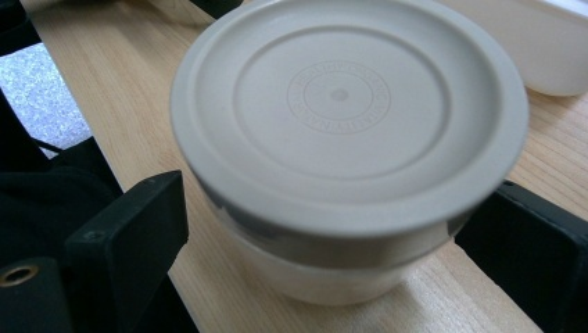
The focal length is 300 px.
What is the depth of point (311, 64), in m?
0.080
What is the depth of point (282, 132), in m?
0.068
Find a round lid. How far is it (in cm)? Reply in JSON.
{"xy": [350, 111], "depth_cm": 7.1}
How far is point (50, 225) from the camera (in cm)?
18.9
